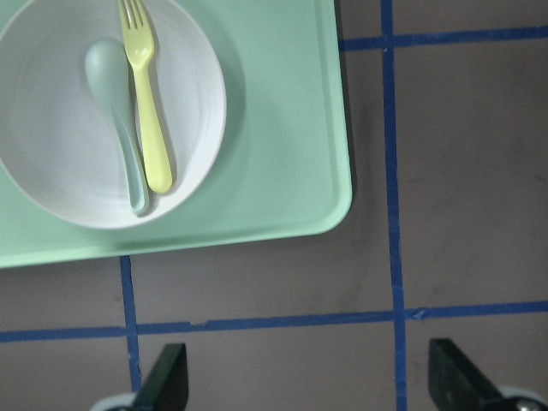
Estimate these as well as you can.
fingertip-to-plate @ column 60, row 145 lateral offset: 19.9 cm to the left
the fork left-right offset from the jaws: 12.9 cm to the left
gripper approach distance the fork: 18.6 cm
